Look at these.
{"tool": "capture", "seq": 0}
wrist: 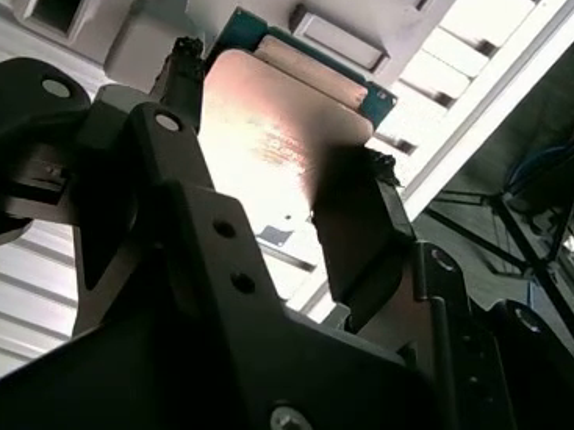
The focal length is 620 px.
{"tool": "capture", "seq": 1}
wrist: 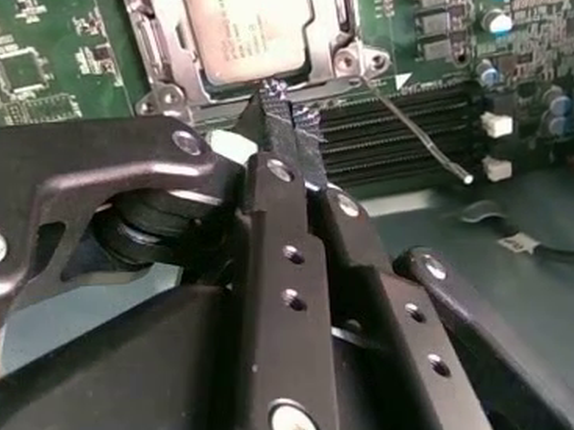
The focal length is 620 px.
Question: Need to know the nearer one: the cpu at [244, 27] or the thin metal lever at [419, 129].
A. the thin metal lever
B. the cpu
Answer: B

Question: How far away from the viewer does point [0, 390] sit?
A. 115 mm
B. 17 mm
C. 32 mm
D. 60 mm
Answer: D

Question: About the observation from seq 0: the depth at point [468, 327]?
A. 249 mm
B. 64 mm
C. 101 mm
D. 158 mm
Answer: C

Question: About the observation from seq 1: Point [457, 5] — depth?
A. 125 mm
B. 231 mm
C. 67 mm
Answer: B

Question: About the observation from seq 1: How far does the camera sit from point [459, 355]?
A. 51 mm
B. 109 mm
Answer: B

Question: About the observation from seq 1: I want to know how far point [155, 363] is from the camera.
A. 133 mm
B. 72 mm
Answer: B

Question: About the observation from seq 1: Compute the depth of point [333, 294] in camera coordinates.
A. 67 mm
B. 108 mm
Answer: B

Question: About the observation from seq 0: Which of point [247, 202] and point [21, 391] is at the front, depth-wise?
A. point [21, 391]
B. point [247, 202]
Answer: A

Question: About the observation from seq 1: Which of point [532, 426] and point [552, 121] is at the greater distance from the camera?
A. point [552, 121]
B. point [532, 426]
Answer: A

